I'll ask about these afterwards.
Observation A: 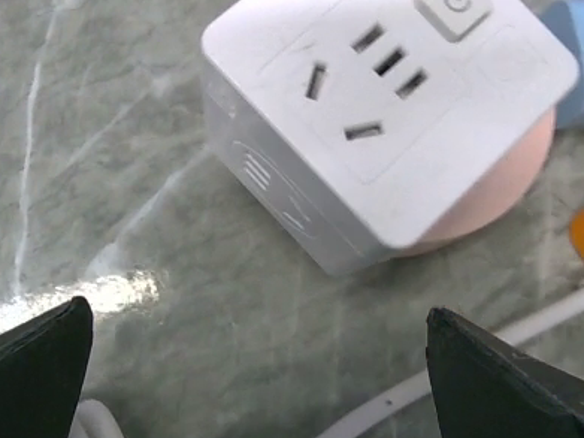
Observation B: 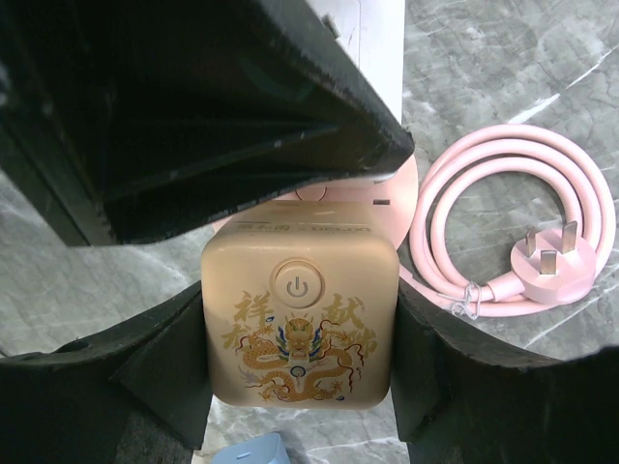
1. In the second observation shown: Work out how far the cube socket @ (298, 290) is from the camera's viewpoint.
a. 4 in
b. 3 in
a
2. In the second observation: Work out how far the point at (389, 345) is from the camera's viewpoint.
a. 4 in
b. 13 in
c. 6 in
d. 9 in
a
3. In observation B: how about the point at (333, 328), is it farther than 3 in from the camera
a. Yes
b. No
a
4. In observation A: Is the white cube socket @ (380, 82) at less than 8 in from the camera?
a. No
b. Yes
b
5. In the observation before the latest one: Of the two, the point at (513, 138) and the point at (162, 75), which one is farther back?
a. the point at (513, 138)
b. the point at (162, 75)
b
